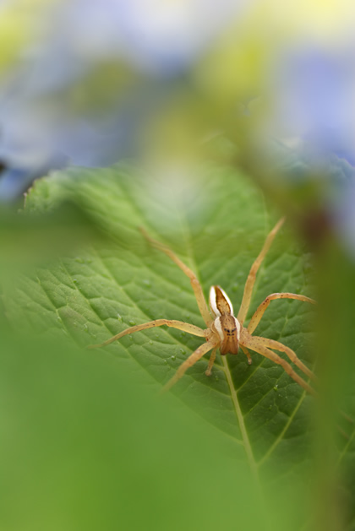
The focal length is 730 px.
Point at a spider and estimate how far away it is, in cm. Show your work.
Location: (226, 322)
Edges: (90, 345), (314, 376)
Apparent size = sqrt((314 - 90)^2 + (376 - 345)^2) = 226 px
Actual size ≈ 3.6 cm
Distance = focal length * actual size / apparent size = 730 * 3.6 / 226 = 11.6 cm
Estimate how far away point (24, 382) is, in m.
0.06
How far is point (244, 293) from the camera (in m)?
0.12
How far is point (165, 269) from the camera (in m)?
0.12
